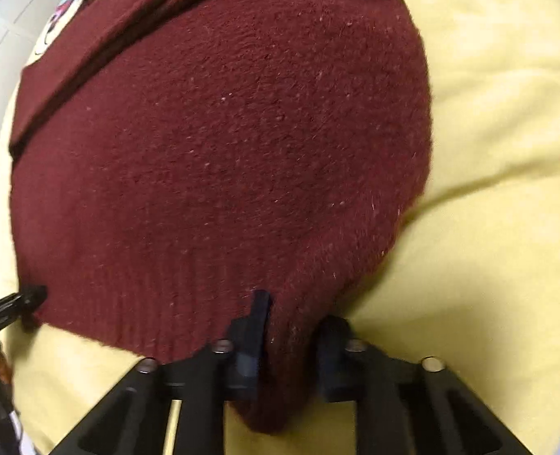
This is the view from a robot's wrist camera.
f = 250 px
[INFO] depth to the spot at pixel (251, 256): 4.1 in.
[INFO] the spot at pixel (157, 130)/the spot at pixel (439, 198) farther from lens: The spot at pixel (157, 130).
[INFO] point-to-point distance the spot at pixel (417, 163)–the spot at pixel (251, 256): 3.0 in.
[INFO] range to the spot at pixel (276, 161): 3.9 in.
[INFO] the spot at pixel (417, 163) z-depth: 3.2 in.
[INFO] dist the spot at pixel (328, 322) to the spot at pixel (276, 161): 2.6 in.
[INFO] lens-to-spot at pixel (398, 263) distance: 3.3 in.
